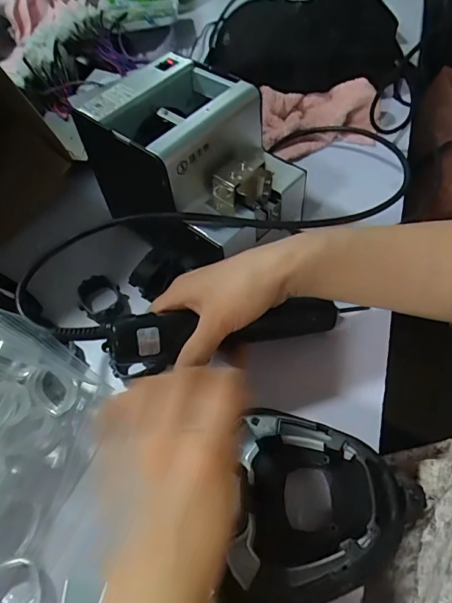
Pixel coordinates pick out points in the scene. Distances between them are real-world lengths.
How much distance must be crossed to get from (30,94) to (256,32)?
1.103ft

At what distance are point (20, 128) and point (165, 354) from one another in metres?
0.334

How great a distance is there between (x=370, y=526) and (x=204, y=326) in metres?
0.174

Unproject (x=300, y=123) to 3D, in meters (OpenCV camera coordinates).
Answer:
(0.096, -0.229, 0.562)

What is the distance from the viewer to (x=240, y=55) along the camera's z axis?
0.635 m

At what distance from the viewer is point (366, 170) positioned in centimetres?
54.1

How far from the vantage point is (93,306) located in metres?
0.455

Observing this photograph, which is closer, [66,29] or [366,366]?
[366,366]

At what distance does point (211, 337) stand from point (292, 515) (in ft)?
0.469

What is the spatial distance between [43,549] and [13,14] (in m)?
0.822

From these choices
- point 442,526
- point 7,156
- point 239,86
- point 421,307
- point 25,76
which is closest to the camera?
point 442,526

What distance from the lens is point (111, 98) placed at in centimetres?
40.2

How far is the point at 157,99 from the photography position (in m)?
0.427

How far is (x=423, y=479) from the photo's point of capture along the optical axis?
1.276 ft

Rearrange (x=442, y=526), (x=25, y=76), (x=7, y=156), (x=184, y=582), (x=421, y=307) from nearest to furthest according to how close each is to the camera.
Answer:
(x=184, y=582)
(x=442, y=526)
(x=421, y=307)
(x=7, y=156)
(x=25, y=76)

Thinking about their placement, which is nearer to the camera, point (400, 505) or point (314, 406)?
point (400, 505)

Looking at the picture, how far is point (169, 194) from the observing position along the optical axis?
0.373m

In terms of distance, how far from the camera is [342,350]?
1.322ft

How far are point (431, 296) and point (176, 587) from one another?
0.906 ft

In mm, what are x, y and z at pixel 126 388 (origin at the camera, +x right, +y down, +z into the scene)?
(-90, 79, 398)

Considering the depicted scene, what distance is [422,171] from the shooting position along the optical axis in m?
0.703

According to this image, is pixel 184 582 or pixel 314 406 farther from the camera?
pixel 314 406

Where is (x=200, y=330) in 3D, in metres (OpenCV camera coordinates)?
(-0.019, 0.022, 0.334)
